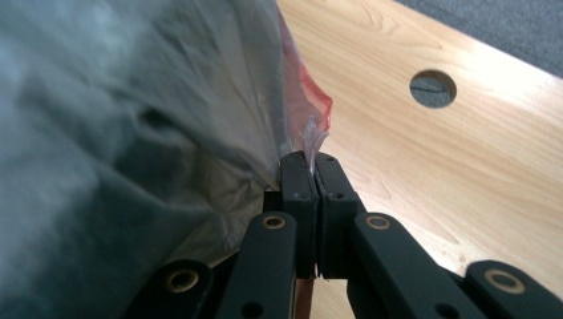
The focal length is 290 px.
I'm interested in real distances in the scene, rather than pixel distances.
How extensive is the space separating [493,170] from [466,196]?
0.04m

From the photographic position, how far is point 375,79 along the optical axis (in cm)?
33.0

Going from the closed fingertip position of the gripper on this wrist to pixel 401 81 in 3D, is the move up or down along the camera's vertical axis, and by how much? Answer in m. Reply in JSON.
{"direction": "up", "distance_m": 0.097}

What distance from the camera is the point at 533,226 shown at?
0.27 meters

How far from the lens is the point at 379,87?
0.33 m

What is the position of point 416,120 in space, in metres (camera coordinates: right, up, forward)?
(0.147, 0.043, 0.310)

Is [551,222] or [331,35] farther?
[331,35]

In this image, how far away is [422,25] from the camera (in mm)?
347

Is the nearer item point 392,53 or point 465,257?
point 465,257

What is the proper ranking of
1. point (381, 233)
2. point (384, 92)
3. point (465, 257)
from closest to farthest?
1. point (381, 233)
2. point (465, 257)
3. point (384, 92)

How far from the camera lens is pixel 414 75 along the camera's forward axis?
32.7 centimetres

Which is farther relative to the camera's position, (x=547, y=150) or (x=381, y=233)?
(x=547, y=150)

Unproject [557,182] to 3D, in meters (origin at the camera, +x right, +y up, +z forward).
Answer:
(0.268, -0.022, 0.278)

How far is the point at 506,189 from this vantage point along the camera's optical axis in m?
0.28

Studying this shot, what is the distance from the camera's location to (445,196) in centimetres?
28.3

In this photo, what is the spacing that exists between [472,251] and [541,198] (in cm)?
8.7

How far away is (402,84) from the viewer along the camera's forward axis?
32.4 cm

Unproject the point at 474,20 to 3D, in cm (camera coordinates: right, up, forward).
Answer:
(72.0, 51.7, 105.9)

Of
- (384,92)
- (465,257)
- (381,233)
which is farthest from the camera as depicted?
(384,92)

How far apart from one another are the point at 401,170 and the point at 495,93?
0.14 m

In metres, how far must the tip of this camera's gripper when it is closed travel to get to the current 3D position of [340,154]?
0.20

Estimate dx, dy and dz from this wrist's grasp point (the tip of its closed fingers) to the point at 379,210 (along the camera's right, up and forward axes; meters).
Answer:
(0.088, -0.042, 0.171)

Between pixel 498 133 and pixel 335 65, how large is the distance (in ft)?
0.61

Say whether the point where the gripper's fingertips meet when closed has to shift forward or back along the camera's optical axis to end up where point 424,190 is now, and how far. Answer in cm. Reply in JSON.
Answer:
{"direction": "forward", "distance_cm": 17.4}

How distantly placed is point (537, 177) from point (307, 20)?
0.994ft

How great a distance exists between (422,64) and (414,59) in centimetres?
1.1

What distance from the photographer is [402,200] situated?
0.28 metres
